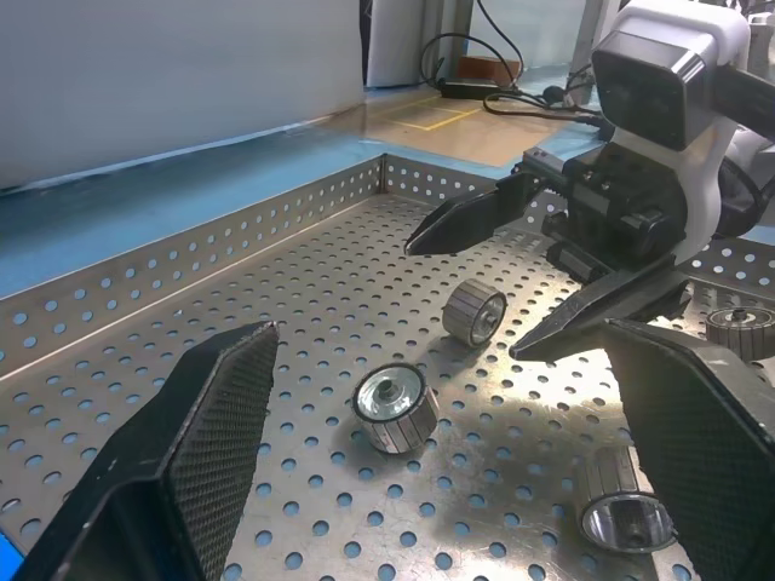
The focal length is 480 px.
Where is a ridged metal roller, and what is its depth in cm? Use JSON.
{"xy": [475, 309], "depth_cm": 26.0}
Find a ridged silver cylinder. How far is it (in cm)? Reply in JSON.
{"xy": [620, 515], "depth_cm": 17.6}
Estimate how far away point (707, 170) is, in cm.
19.7
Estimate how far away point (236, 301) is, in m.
0.305
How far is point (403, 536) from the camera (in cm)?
17.6
